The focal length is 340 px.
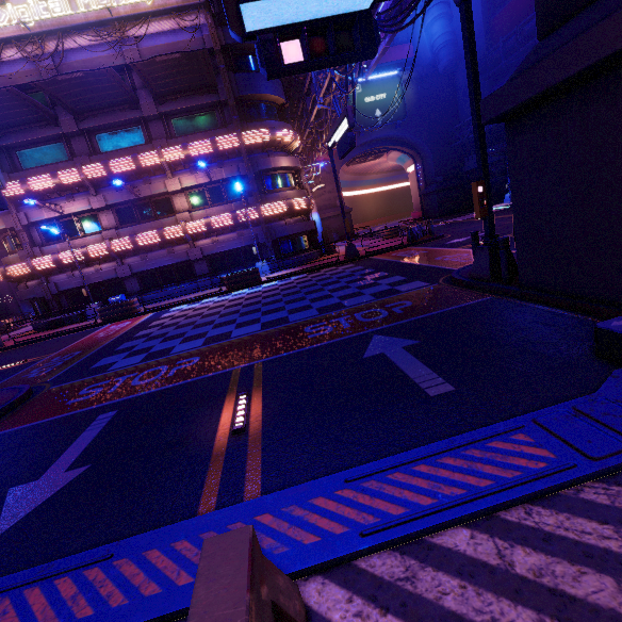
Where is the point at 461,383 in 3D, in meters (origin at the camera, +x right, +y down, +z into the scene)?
(2.06, 1.00, 4.63)

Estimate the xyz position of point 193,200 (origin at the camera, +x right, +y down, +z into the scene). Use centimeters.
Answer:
(-831, -776, 2429)

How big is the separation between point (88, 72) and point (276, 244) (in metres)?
13.7

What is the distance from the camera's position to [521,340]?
546cm

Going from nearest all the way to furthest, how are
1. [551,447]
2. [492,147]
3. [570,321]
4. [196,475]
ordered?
[551,447] < [196,475] < [570,321] < [492,147]

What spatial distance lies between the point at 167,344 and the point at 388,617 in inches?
417

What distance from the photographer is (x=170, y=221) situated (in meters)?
23.7

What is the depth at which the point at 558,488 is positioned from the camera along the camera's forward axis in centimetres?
271

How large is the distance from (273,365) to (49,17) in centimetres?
2538

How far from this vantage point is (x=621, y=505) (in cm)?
249

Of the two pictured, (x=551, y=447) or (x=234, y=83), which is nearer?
(x=551, y=447)

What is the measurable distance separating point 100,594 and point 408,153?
5670 cm

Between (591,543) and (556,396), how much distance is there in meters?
1.93

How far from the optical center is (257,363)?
291 inches

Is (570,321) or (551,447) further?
(570,321)

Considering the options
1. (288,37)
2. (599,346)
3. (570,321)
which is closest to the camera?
(599,346)

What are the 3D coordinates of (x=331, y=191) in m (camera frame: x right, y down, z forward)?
(2.77, -15.96, 45.78)

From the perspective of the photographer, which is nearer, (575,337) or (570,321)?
(575,337)

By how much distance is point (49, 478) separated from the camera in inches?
190

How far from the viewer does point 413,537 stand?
261 cm

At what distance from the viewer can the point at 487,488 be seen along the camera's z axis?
2821 mm

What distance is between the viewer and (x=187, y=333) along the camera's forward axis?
40.0 ft

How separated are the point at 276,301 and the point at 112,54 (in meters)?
20.2
